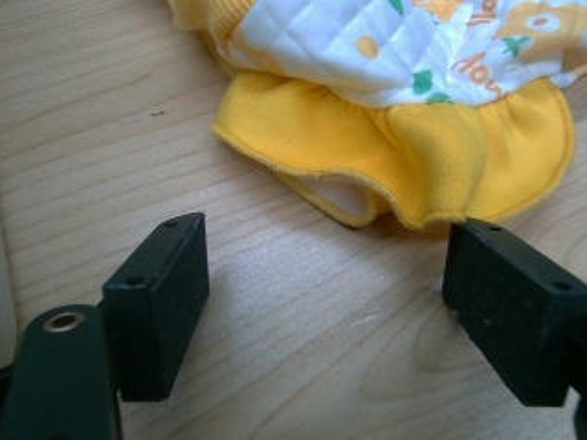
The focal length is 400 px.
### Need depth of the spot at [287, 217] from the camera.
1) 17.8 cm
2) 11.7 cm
2) 11.7 cm

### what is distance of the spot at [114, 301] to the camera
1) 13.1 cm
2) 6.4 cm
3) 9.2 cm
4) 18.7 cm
2) 6.4 cm

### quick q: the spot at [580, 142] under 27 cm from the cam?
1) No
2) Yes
2) Yes

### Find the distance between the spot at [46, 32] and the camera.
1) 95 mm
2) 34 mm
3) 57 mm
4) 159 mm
4) 159 mm

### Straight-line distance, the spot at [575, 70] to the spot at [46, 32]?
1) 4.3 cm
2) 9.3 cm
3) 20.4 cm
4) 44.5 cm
3) 20.4 cm

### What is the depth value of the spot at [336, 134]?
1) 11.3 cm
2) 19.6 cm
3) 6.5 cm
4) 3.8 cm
1) 11.3 cm

